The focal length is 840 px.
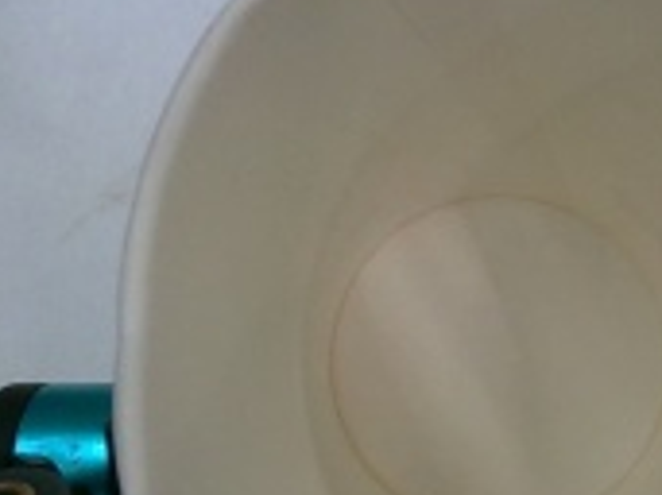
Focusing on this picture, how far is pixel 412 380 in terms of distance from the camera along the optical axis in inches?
4.57

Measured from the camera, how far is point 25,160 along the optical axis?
0.234 m

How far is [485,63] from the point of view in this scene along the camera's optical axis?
0.302ft

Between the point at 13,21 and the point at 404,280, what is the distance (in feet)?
0.581

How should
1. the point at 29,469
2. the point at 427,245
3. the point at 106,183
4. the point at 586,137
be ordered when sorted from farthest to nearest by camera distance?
1. the point at 106,183
2. the point at 427,245
3. the point at 586,137
4. the point at 29,469

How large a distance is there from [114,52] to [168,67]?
0.054ft

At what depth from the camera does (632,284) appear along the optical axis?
11.2cm

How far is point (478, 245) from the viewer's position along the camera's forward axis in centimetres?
11.9

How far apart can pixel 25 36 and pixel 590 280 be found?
0.624 ft

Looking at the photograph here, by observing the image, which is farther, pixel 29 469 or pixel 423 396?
pixel 423 396

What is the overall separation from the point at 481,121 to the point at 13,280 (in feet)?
0.514

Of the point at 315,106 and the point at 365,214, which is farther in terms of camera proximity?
the point at 365,214

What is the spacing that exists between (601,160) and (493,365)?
3.2cm

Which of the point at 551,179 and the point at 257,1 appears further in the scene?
the point at 551,179

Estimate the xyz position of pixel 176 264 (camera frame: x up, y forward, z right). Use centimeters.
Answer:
(-0.2, 7.7, -1.4)

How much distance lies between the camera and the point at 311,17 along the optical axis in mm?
81

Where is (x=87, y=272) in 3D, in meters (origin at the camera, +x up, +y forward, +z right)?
(-0.007, 0.220, -0.061)

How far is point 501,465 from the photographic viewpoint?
0.370 feet

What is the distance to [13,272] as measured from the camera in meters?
0.222

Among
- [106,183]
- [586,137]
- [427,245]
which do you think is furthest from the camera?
[106,183]

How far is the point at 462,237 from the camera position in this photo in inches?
4.70

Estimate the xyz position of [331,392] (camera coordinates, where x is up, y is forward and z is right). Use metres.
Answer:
(-0.020, 0.113, 0.000)

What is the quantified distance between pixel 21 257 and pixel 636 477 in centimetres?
16.8
